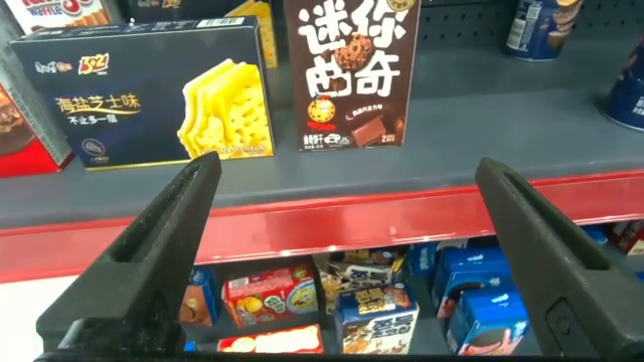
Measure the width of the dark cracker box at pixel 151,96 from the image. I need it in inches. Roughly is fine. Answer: around 4 in
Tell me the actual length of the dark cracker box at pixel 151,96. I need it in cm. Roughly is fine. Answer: around 16 cm
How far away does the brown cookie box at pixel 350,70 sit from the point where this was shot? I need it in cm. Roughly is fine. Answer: around 24 cm
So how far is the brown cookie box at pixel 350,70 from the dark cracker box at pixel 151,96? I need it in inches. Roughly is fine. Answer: around 6 in
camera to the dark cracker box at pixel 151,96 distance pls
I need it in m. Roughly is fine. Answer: around 0.24 m
